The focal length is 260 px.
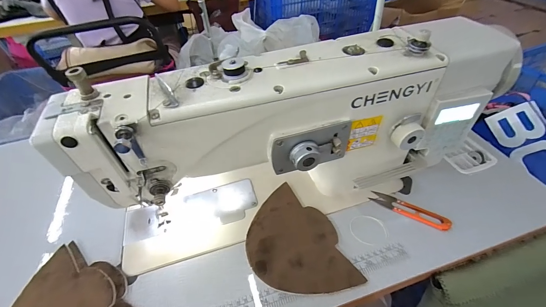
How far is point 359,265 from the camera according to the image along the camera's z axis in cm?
36.5

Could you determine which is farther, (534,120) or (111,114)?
(534,120)

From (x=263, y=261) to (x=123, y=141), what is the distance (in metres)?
0.242

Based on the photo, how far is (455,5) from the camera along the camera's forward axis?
6.068 feet

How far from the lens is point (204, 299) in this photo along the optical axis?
13.72 inches

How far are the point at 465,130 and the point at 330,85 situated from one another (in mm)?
239

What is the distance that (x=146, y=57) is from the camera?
3.135 ft

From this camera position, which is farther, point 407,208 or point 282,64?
point 407,208

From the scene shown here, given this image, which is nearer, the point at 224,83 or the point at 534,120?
the point at 224,83

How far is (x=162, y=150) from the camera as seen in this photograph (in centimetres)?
29.2

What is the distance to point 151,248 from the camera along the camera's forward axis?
40.3 centimetres

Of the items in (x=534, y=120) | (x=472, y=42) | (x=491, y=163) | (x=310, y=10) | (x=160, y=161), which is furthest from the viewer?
(x=310, y=10)

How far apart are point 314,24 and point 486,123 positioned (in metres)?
0.787

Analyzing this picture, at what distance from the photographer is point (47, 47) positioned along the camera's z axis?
77.85 inches

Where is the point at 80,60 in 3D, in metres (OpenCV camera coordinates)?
(-0.684, -0.333, 0.933)

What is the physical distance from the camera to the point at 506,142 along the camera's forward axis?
1.805ft

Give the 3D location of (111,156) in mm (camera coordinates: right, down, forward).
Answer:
(-175, 4, 284)

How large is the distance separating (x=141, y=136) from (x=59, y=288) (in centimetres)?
26.9

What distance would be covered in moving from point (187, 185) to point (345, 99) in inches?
12.61

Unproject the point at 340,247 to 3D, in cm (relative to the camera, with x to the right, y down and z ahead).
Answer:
(9.9, 13.8, 38.4)

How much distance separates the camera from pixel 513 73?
364 mm

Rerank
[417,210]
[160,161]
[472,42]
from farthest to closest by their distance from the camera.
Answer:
[417,210] > [472,42] > [160,161]

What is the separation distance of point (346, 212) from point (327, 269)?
99mm
